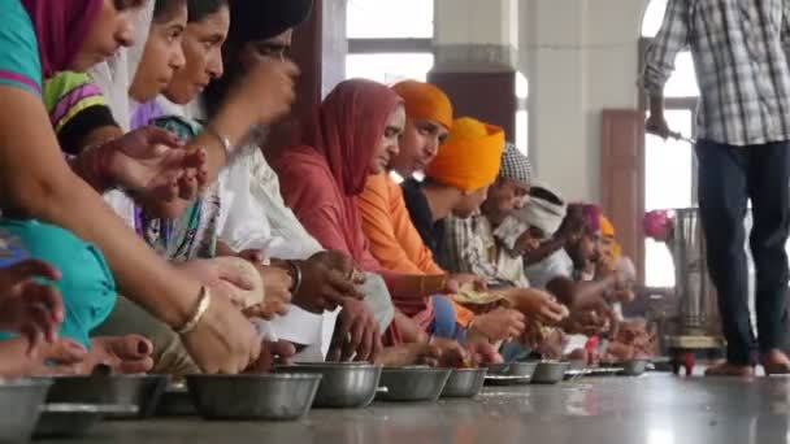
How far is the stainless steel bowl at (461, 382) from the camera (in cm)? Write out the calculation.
Edges: (441, 396), (486, 368)
Real size ≈ 9.8 cm
Apparent size = √((486 - 441)² + (396 - 368)²) = 53 px
Focal length ≈ 1570 px
Depth = focal length · real size / apparent size = 1570 · 9.8 / 53 = 290.3 cm
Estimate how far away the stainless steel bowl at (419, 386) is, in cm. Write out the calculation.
Edges: (379, 383), (446, 383)
Real size ≈ 11.1 cm
Apparent size = 446 - 379 = 67 px
Depth = focal length · real size / apparent size = 1570 · 11.1 / 67 = 260.1 cm
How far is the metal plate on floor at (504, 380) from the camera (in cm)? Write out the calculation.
Edges: (484, 380), (530, 380)
Real size ≈ 11.2 cm
Apparent size = 530 - 484 = 46 px
Depth = focal length · real size / apparent size = 1570 · 11.2 / 46 = 382.3 cm
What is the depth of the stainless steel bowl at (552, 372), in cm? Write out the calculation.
Edges: (531, 382), (568, 363)
Real size ≈ 11.2 cm
Apparent size = √((568 - 531)² + (382 - 363)²) = 42 px
Depth = focal length · real size / apparent size = 1570 · 11.2 / 42 = 418.7 cm
